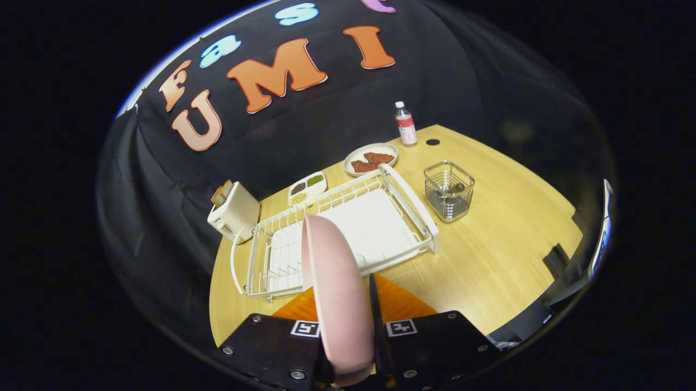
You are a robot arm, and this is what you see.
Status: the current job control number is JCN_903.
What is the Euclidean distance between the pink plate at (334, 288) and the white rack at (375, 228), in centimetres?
32 cm

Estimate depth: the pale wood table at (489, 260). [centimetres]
23 cm

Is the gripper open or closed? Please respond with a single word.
Closed

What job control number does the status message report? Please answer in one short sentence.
The reported job control number is JCN_903.

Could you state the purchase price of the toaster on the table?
The price of the toaster cannot be determined from the photo.

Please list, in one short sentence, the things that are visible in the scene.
The view includes a wooden table, a white dish rack, a toaster, a bottle, a plate of food, a divided dish, a wire basket, a pink dish-like object, colored letters and a dark curtain.

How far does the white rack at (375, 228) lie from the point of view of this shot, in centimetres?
39 cm

